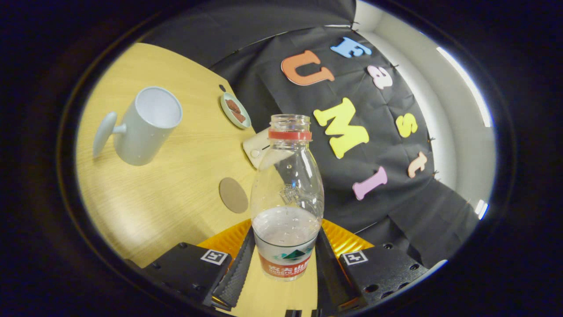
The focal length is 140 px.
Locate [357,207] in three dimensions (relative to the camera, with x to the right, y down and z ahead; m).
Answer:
(0.538, 0.376, 0.941)

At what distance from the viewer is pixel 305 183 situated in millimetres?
96

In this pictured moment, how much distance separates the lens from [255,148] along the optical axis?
0.477 m

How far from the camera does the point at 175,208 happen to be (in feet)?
0.564

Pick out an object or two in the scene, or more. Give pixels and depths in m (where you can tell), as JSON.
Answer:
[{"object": "clear plastic bottle", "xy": [288, 194]}, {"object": "round brown coaster", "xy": [233, 195], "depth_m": 0.328}, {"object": "small green dish", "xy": [235, 110], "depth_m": 0.591}, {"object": "pale grey-blue cup", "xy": [143, 125]}, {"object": "wooden table", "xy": [167, 207], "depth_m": 0.158}]

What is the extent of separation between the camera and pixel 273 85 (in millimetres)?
753

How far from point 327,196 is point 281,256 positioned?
873 millimetres

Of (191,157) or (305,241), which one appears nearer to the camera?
(305,241)

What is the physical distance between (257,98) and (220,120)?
16.39 inches

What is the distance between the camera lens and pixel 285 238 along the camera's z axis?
9.4 cm

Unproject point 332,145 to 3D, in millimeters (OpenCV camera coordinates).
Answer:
(284, -130, 839)

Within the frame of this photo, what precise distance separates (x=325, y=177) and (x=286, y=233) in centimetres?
82.3

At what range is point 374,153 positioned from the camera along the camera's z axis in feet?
2.832

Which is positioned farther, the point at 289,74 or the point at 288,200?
the point at 289,74

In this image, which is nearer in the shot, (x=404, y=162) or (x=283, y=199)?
(x=283, y=199)

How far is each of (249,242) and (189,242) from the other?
0.151m

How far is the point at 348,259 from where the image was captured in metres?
0.061

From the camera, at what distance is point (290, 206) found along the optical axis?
9.4 cm
